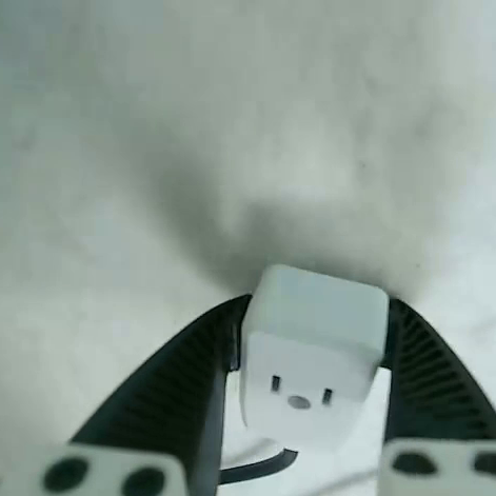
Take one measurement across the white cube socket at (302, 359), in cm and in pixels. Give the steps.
Real span ≈ 3.2 cm
Edges: (240, 345), (374, 377)
Span in pixels = sqrt((374 - 240)^2 + (377 - 345)^2) = 138 px
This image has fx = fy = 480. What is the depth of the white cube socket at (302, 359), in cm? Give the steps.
Distance = focal length * real span / span in pixels = 480 * 3.2 / 138 = 11.1 cm
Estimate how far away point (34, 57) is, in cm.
9.5
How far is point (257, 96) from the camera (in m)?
0.094
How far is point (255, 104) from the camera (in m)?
0.095
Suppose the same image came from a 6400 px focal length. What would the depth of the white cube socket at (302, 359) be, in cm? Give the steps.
Distance = focal length * real span / span in pixels = 6400 * 3.2 / 138 = 148.4 cm
